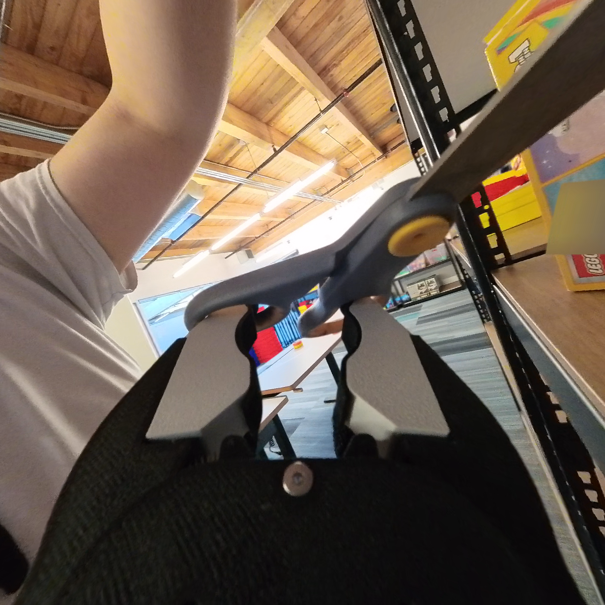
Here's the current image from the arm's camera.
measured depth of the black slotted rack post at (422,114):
34.5 cm.
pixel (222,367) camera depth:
8.0 cm.
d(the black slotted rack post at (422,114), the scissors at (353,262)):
38.0 cm.
